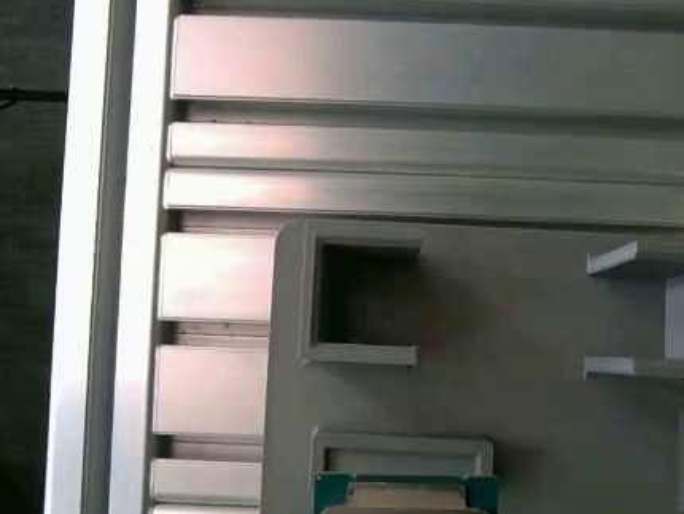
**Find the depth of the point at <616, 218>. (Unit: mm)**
222 millimeters

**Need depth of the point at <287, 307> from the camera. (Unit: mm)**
217 millimeters

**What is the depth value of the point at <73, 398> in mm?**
221 millimeters

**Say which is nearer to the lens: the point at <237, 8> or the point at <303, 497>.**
the point at <303, 497>

